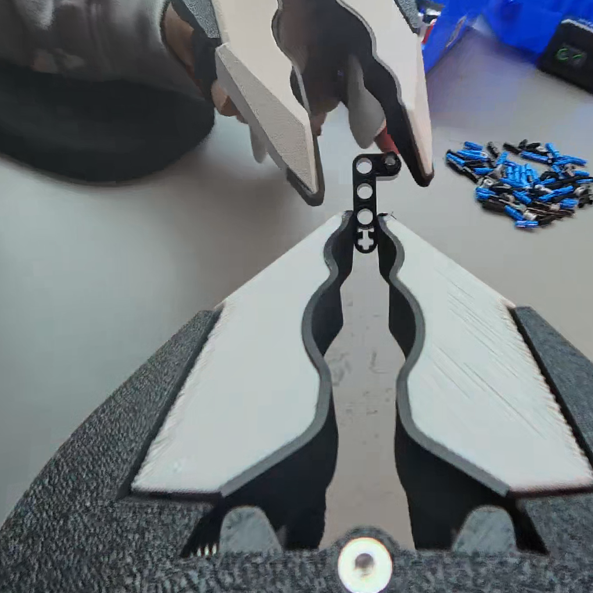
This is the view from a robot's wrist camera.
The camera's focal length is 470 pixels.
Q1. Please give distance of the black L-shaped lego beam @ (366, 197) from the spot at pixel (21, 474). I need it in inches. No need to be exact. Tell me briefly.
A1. The distance is about 6 inches.

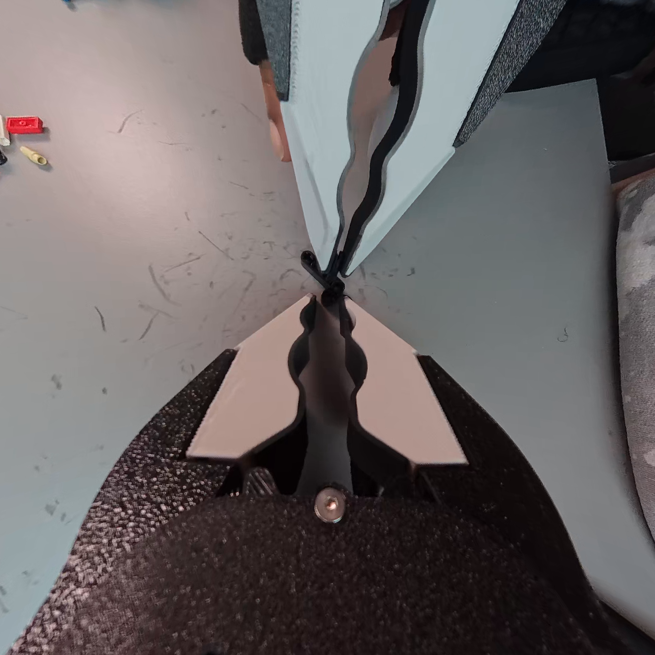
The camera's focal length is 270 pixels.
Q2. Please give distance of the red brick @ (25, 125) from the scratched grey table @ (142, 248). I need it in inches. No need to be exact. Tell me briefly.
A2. The distance is about 4 inches.

